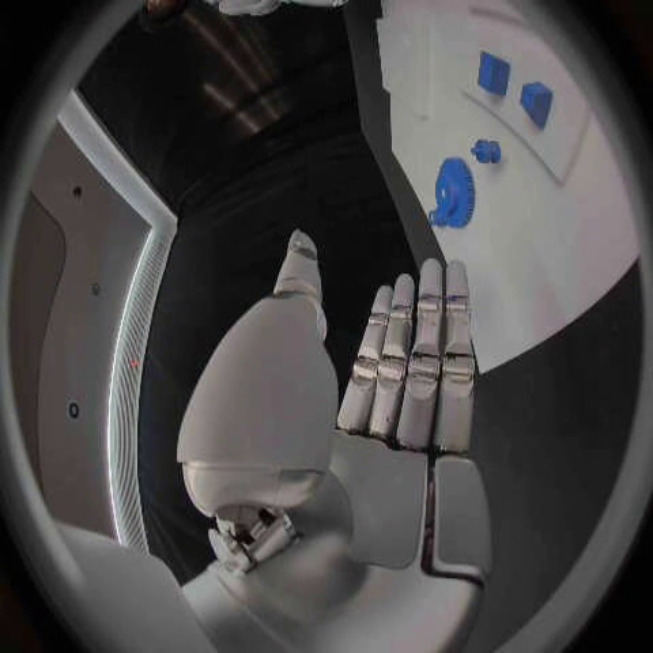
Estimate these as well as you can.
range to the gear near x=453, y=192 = 13.4 cm
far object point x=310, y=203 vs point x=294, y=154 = point x=294, y=154
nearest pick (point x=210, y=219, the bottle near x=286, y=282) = not in view
